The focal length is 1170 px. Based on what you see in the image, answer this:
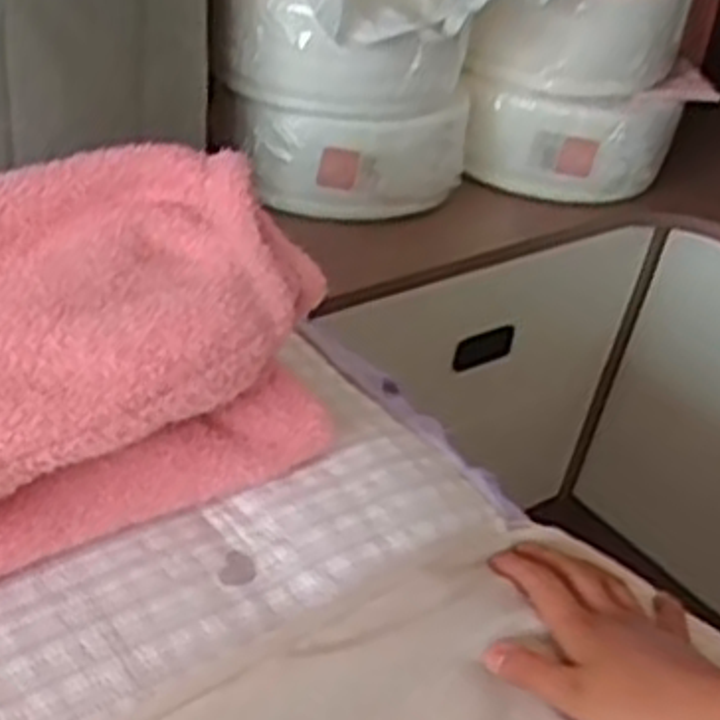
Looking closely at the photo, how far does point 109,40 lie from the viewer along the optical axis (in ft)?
2.94

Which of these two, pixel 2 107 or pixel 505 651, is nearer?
pixel 505 651

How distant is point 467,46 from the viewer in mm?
1231

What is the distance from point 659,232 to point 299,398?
734 mm

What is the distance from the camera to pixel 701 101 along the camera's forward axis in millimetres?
1313

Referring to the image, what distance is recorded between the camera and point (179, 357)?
0.60 m

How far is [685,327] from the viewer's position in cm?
135.6

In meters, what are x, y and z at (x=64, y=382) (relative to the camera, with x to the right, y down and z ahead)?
(-0.146, 0.011, 0.569)

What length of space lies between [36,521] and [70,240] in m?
0.16

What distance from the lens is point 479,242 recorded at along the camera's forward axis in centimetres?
129.1

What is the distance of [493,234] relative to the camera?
131.1 cm

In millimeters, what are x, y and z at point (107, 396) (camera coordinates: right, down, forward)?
(-125, 18, 573)

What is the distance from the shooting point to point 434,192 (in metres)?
1.19

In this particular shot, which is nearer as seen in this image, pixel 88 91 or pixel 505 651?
pixel 505 651

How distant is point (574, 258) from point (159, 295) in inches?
30.11

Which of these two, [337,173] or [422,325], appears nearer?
[337,173]

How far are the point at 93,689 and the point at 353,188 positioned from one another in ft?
2.23

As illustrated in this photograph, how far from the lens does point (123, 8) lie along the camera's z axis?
90.3 centimetres

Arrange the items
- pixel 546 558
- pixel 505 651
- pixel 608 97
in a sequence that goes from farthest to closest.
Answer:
1. pixel 608 97
2. pixel 546 558
3. pixel 505 651

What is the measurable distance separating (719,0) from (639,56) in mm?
434

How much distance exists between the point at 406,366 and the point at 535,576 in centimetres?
74.3

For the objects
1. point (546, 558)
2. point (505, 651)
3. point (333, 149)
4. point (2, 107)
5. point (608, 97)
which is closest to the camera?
point (505, 651)

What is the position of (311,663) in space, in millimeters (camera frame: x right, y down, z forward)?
(-23, 146, 553)
